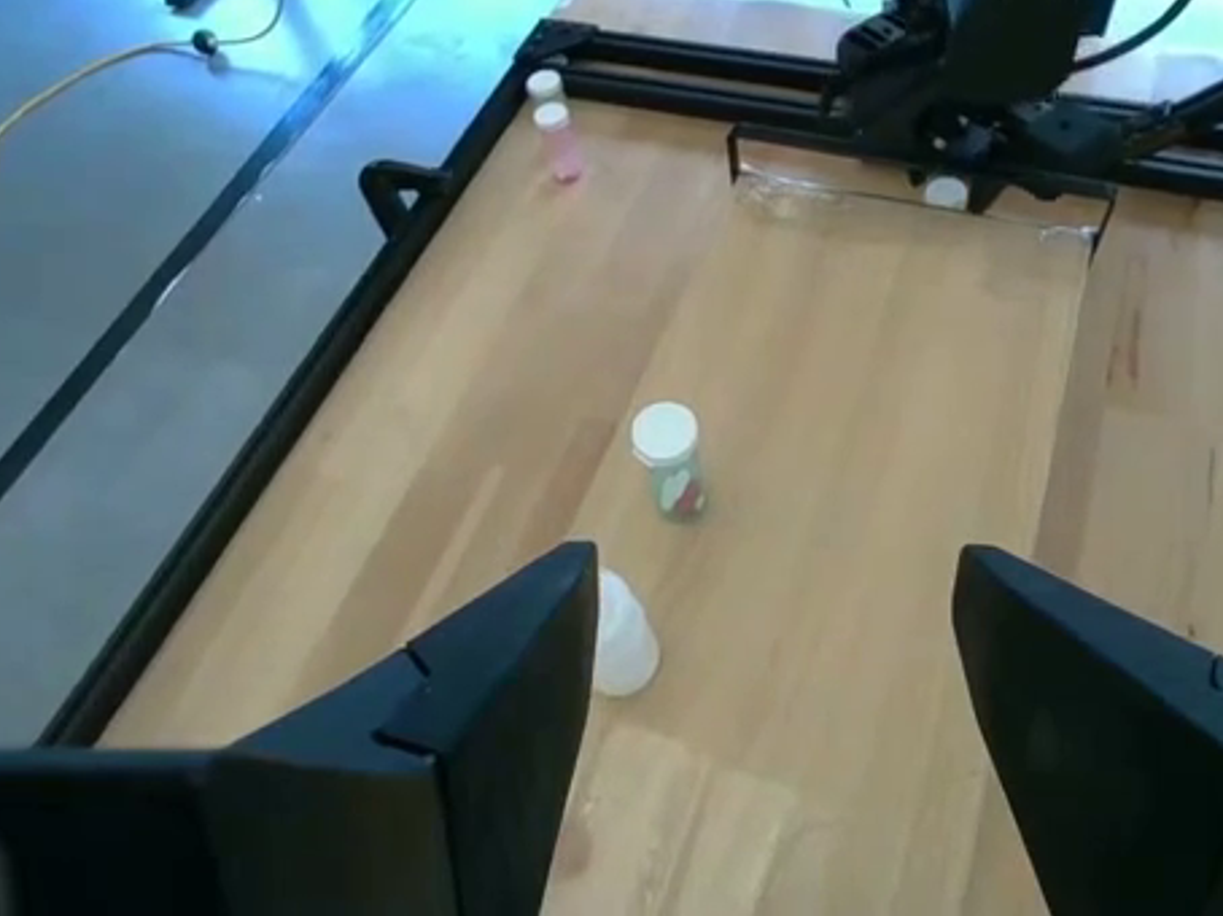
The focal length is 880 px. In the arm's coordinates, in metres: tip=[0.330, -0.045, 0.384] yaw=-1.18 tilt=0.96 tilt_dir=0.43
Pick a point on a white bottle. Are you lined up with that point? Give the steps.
White bottle: at (626, 647)
Going straight down, the gripper lands at: (768, 891)
Error right in the picture: about -0.050 m
Error up in the picture: about 0.077 m
Picture right, in the arm's axes = (cos(yaw), sin(yaw)) = (cos(-1.18), sin(-1.18)) = (0.381, -0.925)
Picture up, in the arm's axes = (-sin(yaw), cos(yaw)) = (0.925, 0.381)
Move = error right * picture right + error up * picture up = -0.050 * (0.381, -0.925) + 0.077 * (0.925, 0.381) = (0.052, 0.076) m
Goal = tip + move = (0.330, -0.045) + (0.052, 0.076) = (0.382, 0.031) m
Length of the move = sqrt(0.052^2 + 0.076^2) = 0.092 m
Lined up (within 0.02 m)? 0.092 >= 0.02, so no
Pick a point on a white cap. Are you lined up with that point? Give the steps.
White cap: at (664, 427)
Going straight down, the gripper lands at: (768, 891)
Error right in the picture: about -0.035 m
Error up in the picture: about 0.156 m
Picture right, in the arm's axes = (cos(yaw), sin(yaw)) = (cos(-1.18), sin(-1.18)) = (0.381, -0.925)
Picture up, in the arm's axes = (-sin(yaw), cos(yaw)) = (0.925, 0.381)
Move = error right * picture right + error up * picture up = -0.035 * (0.381, -0.925) + 0.156 * (0.925, 0.381) = (0.131, 0.092) m
Goal = tip + move = (0.330, -0.045) + (0.131, 0.092) = (0.461, 0.047) m
Length of the move = sqrt(0.131^2 + 0.092^2) = 0.160 m
Lined up (within 0.02 m)? 0.160 >= 0.02, so no
